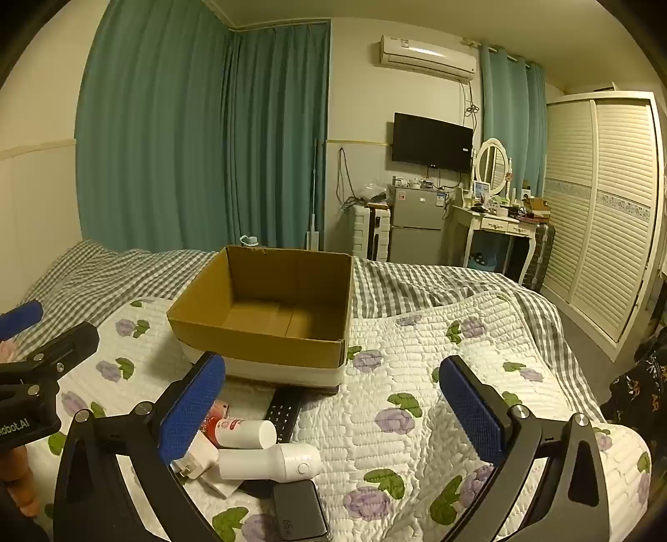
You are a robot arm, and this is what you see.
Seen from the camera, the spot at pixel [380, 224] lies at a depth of 70 inches.
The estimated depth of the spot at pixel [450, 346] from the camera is 15 inches.
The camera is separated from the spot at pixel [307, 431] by 10 inches.
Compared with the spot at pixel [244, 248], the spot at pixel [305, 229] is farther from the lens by 74 inches.
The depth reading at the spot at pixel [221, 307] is 16 inches.
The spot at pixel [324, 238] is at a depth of 90 inches.
